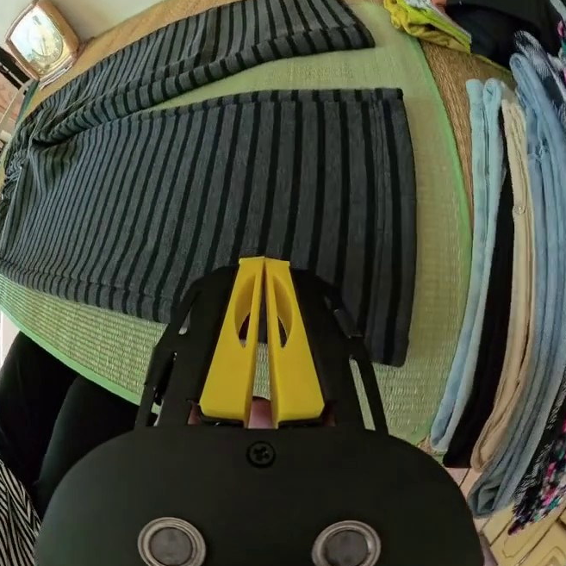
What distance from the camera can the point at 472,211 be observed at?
18.1 centimetres

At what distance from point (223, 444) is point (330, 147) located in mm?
226

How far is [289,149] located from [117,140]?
0.836 feet

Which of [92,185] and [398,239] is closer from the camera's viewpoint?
[398,239]

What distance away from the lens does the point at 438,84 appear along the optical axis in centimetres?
19.3

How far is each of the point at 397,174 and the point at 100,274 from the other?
32.4cm

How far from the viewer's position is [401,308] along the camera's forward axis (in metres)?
0.18

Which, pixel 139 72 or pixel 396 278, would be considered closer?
pixel 396 278

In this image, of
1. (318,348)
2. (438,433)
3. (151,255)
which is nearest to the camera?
(318,348)

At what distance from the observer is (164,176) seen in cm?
22.8

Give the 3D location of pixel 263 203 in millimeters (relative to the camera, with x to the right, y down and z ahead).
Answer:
(-17, -69, 203)

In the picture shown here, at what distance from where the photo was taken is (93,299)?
0.740ft

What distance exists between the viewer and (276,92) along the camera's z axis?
0.690ft

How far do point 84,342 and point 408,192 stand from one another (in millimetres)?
384

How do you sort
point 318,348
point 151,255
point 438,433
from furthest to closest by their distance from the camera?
point 151,255 → point 438,433 → point 318,348

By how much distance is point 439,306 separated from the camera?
0.587ft

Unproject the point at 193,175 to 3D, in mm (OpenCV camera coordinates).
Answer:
(-91, -110, 220)

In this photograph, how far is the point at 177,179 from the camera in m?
0.22

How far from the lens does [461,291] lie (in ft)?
0.58

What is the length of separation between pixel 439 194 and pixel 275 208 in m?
0.15

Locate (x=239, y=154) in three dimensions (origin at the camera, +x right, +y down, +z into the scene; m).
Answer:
(-0.041, -0.125, 0.212)

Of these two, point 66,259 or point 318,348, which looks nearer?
point 318,348

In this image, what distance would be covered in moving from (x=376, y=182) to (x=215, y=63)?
26.5 centimetres
